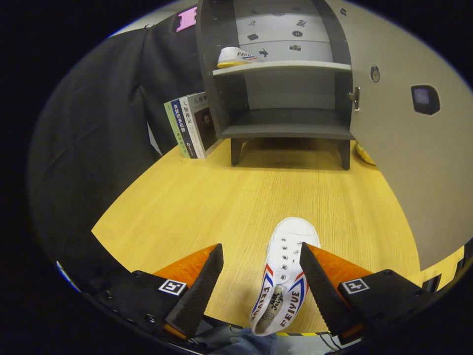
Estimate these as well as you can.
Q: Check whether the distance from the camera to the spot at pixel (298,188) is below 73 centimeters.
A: Yes.
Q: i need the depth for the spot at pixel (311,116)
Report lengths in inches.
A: About 15.5 inches from the camera.
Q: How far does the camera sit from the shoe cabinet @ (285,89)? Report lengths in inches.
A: The shoe cabinet @ (285,89) sits about 18.4 inches away.
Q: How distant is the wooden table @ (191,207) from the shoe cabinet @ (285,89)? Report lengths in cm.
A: Estimated: 51.6 centimeters.
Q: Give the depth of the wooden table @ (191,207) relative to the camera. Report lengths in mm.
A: The camera is 331 millimeters from the wooden table @ (191,207).
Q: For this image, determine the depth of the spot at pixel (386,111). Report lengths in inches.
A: 4.7 inches.
